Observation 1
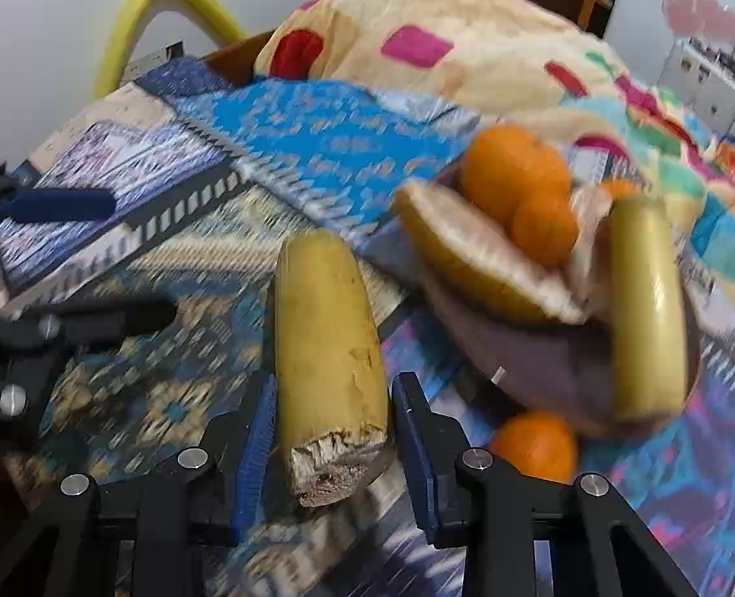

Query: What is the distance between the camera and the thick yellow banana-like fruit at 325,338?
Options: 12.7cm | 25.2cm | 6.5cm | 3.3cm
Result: 12.7cm
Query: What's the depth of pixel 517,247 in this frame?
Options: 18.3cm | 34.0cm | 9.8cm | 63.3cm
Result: 18.3cm
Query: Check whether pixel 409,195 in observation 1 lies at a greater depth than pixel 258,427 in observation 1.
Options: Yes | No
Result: Yes
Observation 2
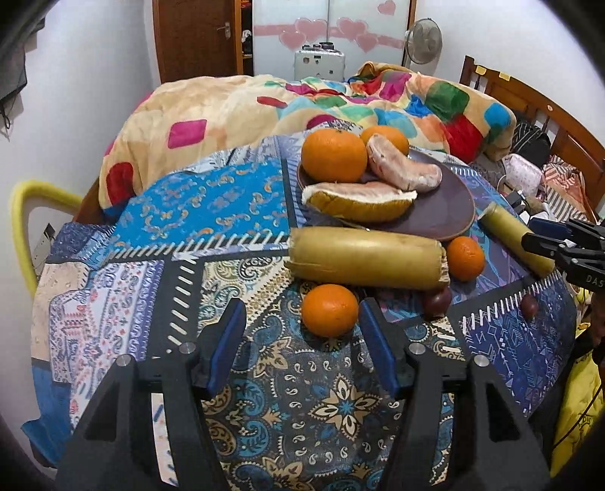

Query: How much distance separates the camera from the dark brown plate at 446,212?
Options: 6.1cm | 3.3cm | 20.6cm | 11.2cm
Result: 20.6cm
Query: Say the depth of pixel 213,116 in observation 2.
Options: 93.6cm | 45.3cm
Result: 45.3cm
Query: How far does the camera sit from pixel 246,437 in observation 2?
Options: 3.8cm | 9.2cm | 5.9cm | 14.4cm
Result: 9.2cm
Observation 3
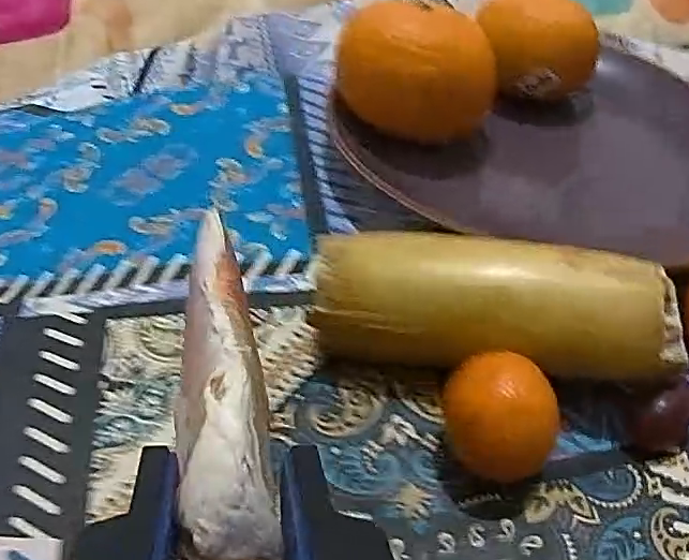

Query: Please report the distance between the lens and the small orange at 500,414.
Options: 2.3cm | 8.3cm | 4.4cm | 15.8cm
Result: 15.8cm
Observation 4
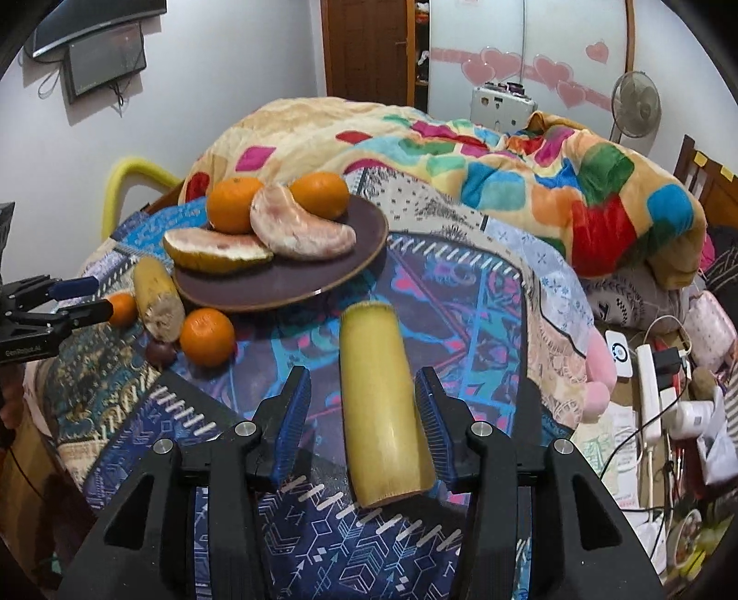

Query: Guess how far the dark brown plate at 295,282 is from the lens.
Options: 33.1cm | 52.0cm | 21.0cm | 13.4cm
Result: 21.0cm
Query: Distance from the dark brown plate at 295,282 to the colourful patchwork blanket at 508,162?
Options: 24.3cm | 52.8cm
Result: 52.8cm
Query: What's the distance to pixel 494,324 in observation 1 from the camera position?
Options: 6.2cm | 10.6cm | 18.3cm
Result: 18.3cm
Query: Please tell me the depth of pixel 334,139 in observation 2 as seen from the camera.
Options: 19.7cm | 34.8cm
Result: 19.7cm
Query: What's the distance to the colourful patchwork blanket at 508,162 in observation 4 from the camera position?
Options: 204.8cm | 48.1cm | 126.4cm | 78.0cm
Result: 48.1cm
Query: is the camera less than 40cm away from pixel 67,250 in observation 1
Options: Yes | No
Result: Yes
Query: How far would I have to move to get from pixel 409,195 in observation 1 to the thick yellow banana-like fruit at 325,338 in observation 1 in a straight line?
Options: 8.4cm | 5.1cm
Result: 8.4cm
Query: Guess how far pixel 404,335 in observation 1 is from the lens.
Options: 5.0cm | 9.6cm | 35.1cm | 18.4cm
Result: 18.4cm
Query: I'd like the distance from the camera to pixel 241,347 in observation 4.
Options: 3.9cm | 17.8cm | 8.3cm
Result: 17.8cm
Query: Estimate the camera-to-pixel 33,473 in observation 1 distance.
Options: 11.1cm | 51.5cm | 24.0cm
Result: 11.1cm
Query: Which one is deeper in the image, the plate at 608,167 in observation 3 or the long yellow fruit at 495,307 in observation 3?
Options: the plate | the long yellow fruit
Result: the plate
